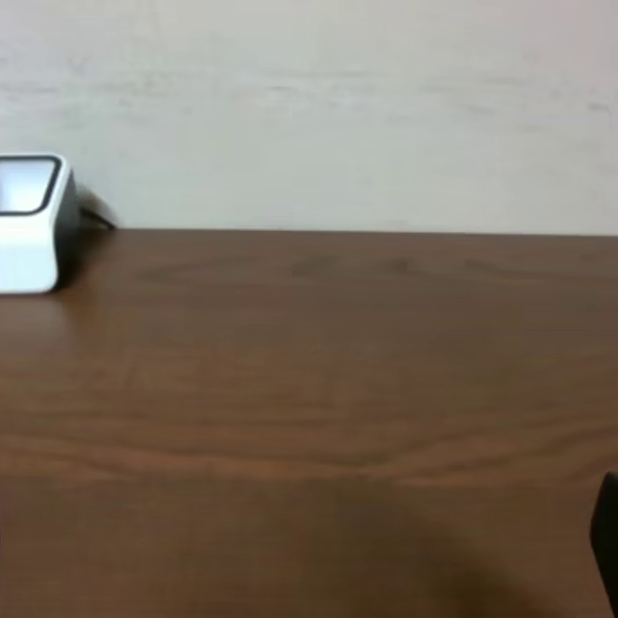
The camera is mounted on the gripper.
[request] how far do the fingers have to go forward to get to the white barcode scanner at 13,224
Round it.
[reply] ~37 centimetres
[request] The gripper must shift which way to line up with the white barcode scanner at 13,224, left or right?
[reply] left
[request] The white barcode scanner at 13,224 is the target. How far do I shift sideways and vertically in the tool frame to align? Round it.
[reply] 22 centimetres left, 5 centimetres down
